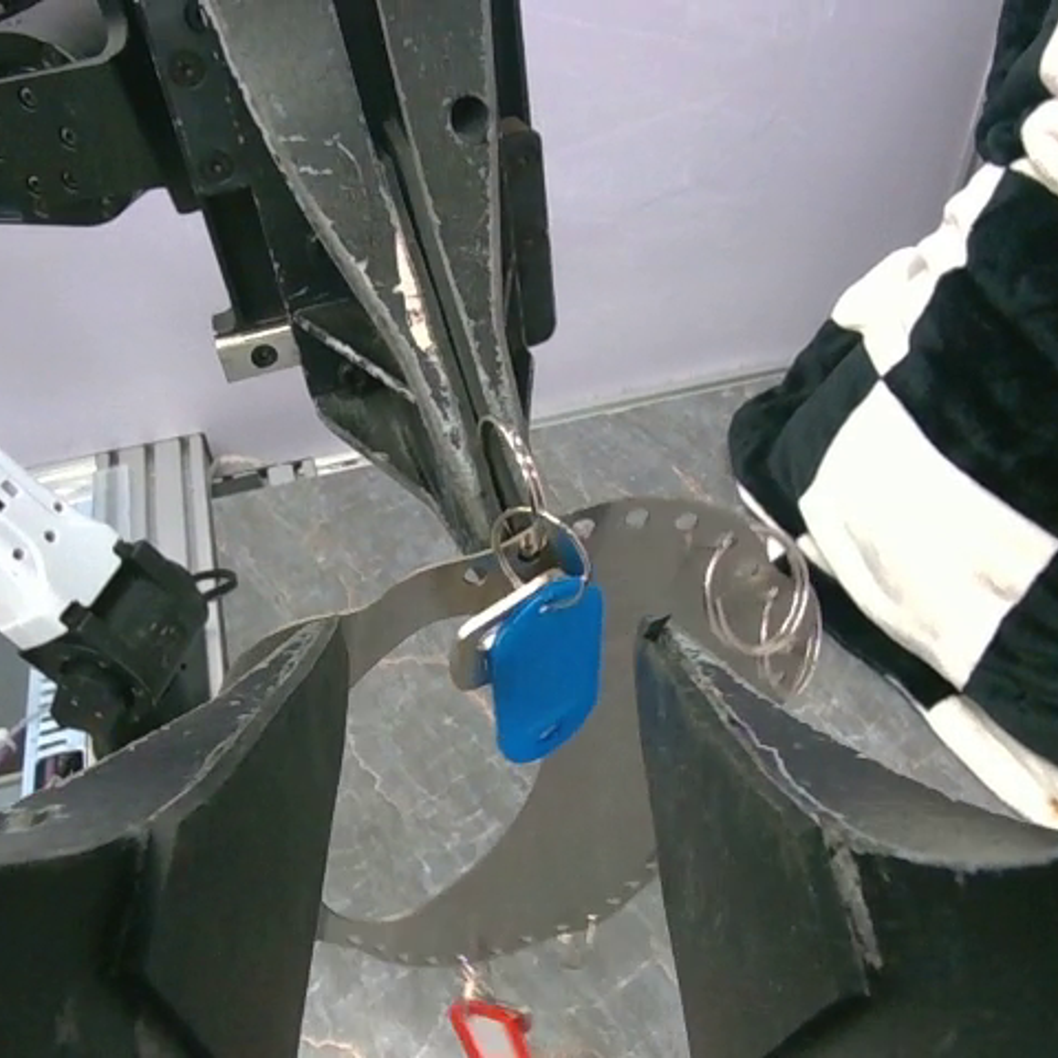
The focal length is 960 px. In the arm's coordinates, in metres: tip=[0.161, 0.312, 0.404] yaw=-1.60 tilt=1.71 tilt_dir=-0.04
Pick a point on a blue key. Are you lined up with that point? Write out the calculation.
Blue key: at (547, 640)
Where the gripper would land, going straight down: (490, 648)
Gap right in the image ≈ 0.009 m
Gap up in the image ≈ 0.002 m
Image right, in the arm's axes = (cos(yaw), sin(yaw)) = (cos(-1.60), sin(-1.60)) = (-0.029, -1.000)
Image up, in the arm's axes = (-sin(yaw), cos(yaw)) = (1.000, -0.029)
Move = gap right * image right + gap up * image up = 0.009 * (-0.029, -1.000) + 0.002 * (1.000, -0.029) = (0.002, -0.009) m
New position = tip + move = (0.161, 0.312) + (0.002, -0.009) = (0.163, 0.303) m
Length of the move = sqrt(0.002^2 + (-0.009)^2) = 0.009 m
Lined up (within 0.02 m)? 0.009 < 0.02, so yes
